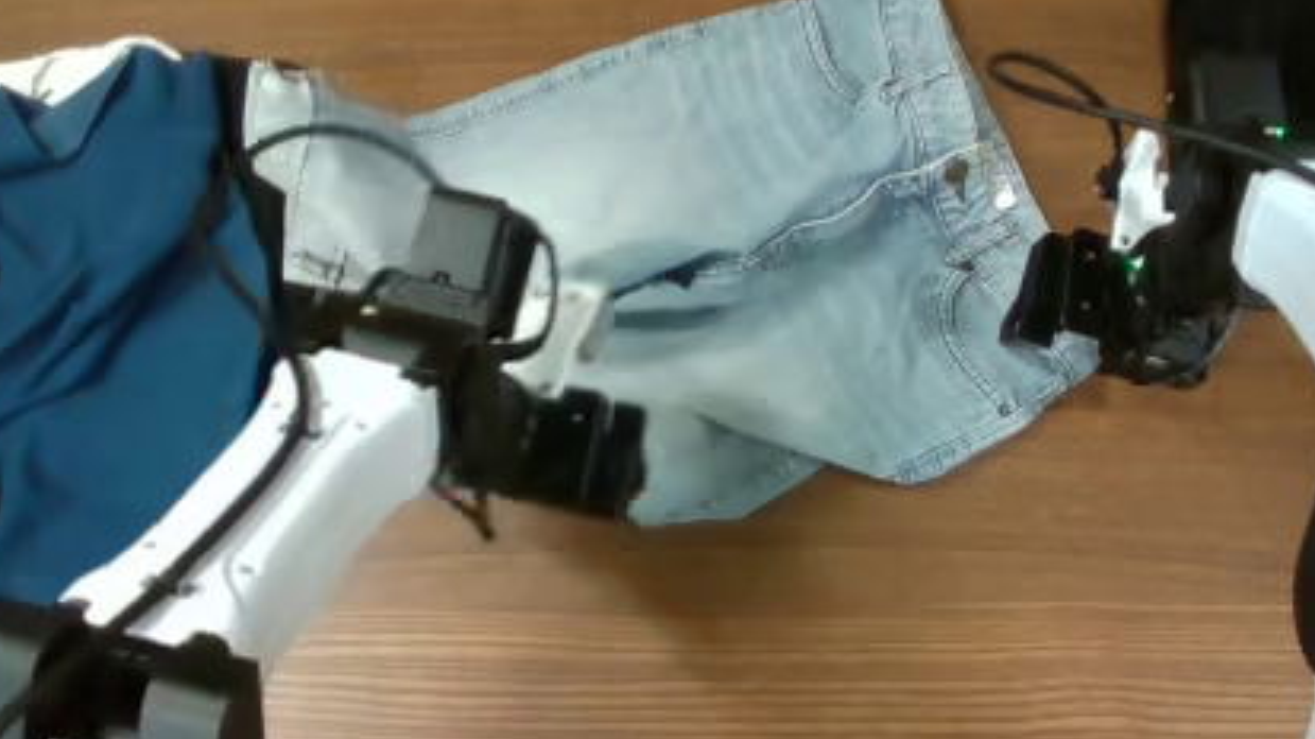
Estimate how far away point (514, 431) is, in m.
0.74
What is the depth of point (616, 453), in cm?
79.1
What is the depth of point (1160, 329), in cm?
83.4
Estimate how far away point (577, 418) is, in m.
0.78
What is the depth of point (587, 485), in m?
0.78
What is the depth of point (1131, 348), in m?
0.86
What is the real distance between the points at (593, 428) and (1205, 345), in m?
0.38
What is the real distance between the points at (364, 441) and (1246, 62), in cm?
51.2
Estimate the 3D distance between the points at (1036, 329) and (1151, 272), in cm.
8.1
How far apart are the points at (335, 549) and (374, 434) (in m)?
0.05
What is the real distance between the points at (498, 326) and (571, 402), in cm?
8.9
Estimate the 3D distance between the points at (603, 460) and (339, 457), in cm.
26.0
